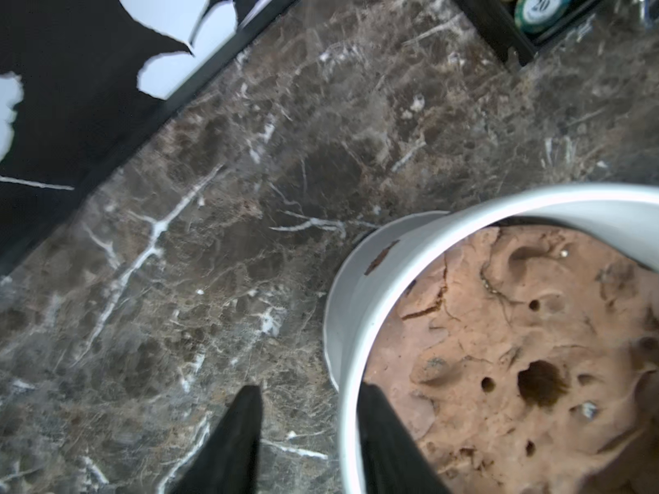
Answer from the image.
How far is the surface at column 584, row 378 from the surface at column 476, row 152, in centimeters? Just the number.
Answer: 20
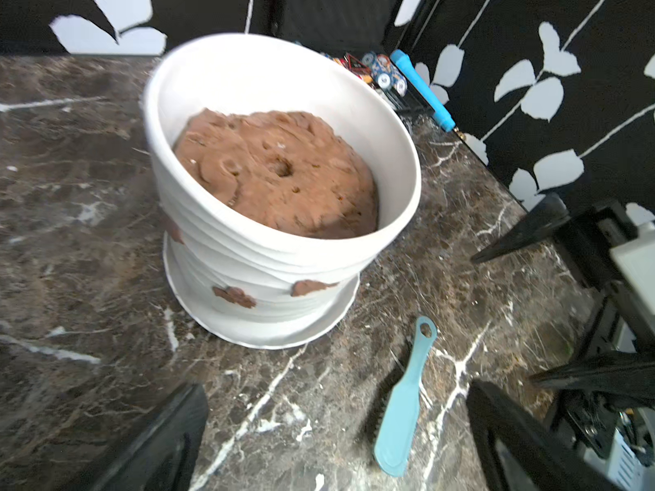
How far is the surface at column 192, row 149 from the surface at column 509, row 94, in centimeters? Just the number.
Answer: 71
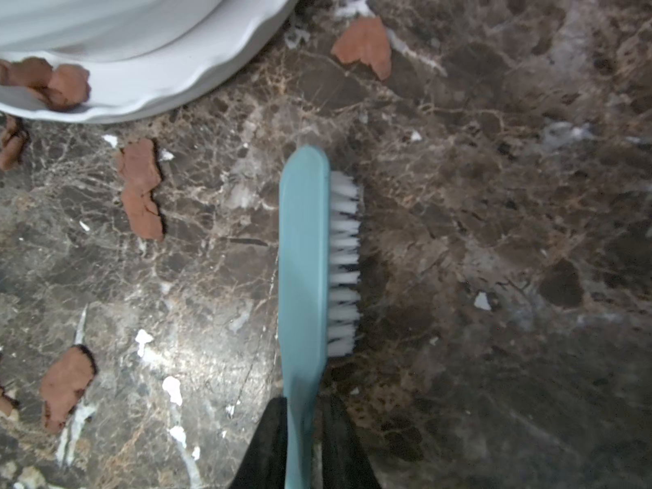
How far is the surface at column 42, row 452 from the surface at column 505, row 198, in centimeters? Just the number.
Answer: 23
